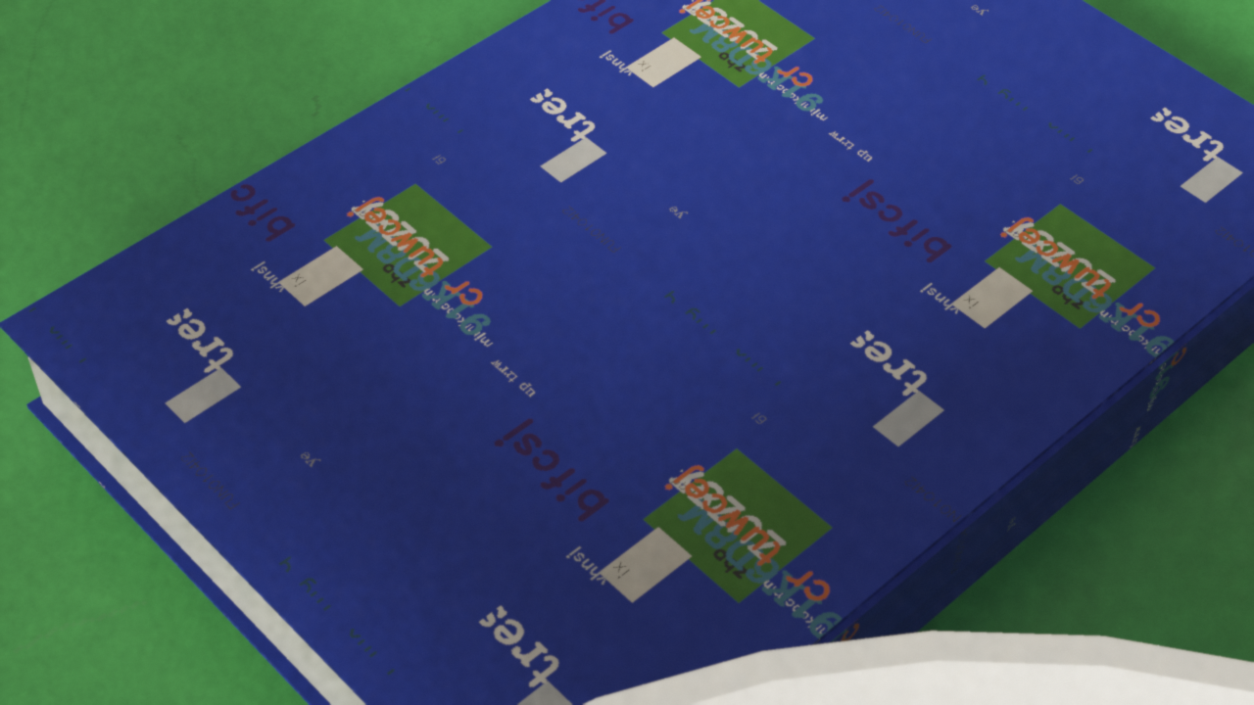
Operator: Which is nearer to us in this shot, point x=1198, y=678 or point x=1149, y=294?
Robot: Should be point x=1198, y=678.
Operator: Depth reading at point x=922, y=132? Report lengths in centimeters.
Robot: I'd estimate 32.6cm.
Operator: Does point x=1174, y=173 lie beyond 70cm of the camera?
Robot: nope
